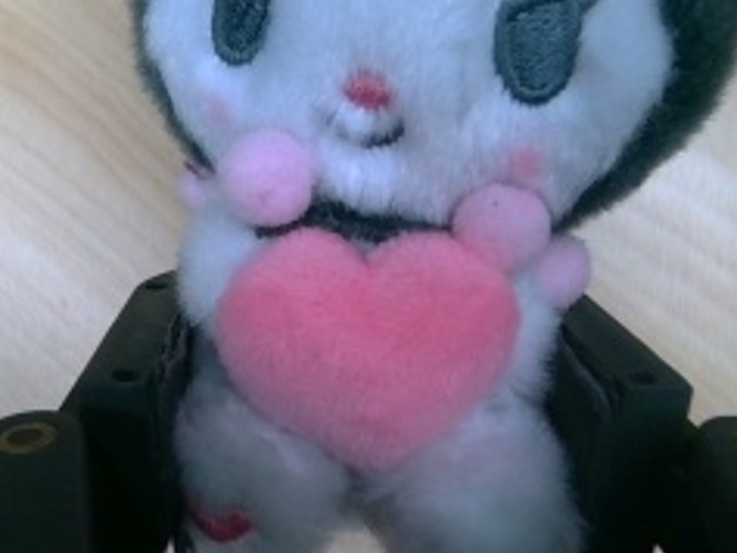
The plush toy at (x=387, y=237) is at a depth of 64 mm.
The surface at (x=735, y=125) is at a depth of 193 mm.
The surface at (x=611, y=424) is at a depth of 73 mm.
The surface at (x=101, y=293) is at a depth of 179 mm.
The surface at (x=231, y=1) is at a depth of 61 mm.
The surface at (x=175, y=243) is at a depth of 181 mm.
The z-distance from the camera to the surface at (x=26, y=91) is 177 mm.
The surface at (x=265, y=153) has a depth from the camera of 61 mm.
